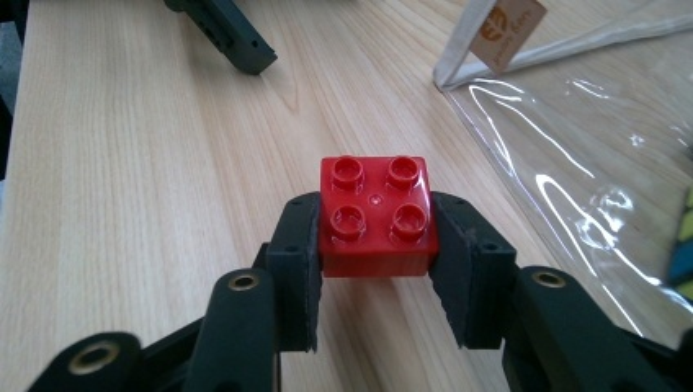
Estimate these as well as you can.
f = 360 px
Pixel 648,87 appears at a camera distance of 18.1 centimetres.
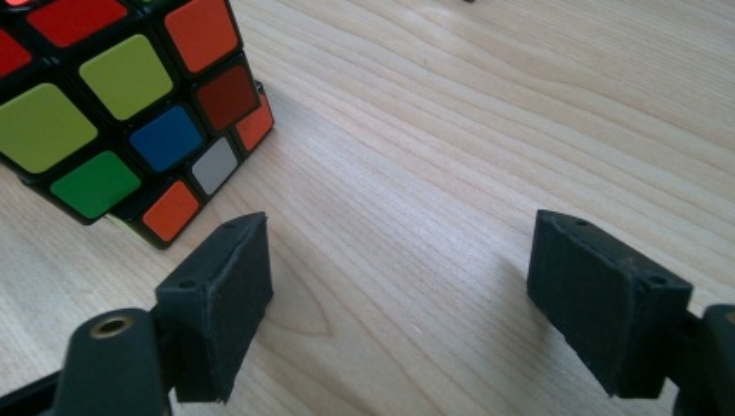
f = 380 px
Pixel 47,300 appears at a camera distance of 10.3 centimetres.
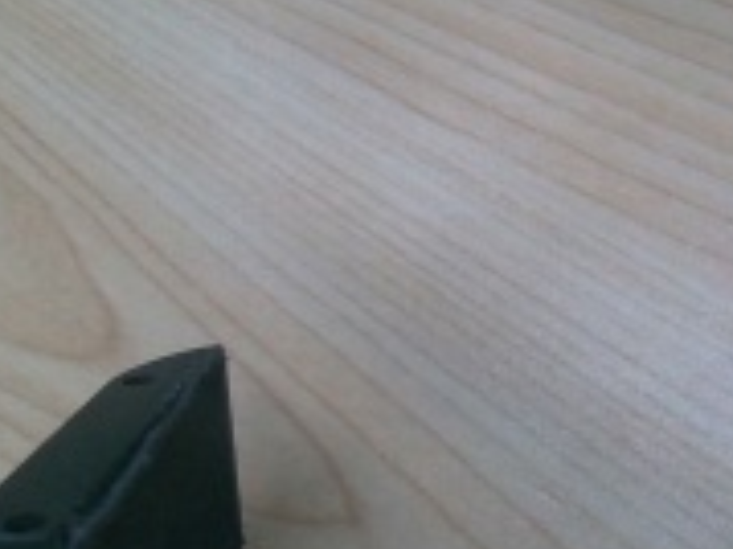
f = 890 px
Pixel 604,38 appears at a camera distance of 14.2 centimetres.
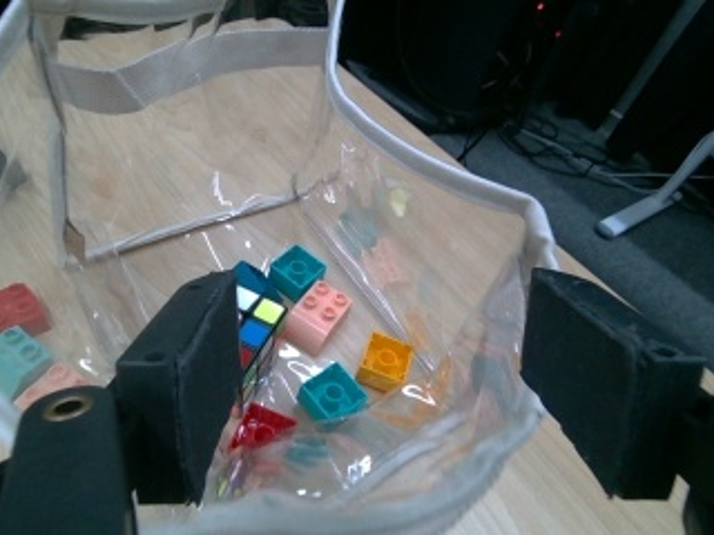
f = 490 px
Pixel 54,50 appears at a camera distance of 20.6 centimetres.
